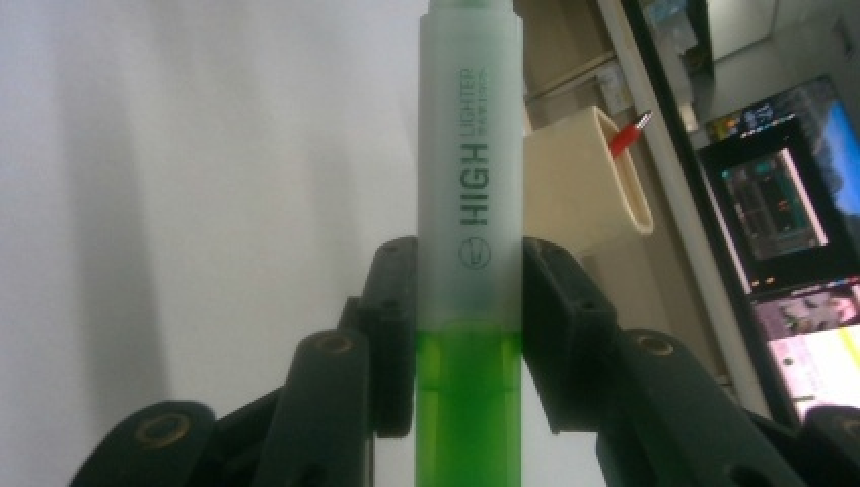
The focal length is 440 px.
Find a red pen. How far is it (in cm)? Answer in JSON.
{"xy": [625, 136], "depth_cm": 30.3}
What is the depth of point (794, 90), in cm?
218.4
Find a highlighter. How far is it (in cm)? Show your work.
Position in the image: (469, 76)
Edges: (419, 243), (521, 243)
Size in pixels = 521 − 419 = 102 px
Actual size ≈ 2.0 cm
Distance = focal length × actual size ÷ size in pixels = 440 × 2.0 ÷ 102 = 8.6 cm
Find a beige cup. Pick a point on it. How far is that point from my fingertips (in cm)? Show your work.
Where the fingertips would meet: pixel (464, 269), depth ≈ 11.2 cm
Beige cup: pixel (587, 203), depth ≈ 26.0 cm
Forward = object depth − fingertip depth = 26.0 − 11.2 = 14.8 cm
Right of the fingertips ≈ 8.4 cm
Down from the fingertips ≈ -3.0 cm
Total distance = √(forward² + right² + down²) = √(14.8² + 8.4² + (-3.0)²) = 17.3 cm
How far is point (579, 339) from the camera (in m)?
0.07
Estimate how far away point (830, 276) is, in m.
1.29
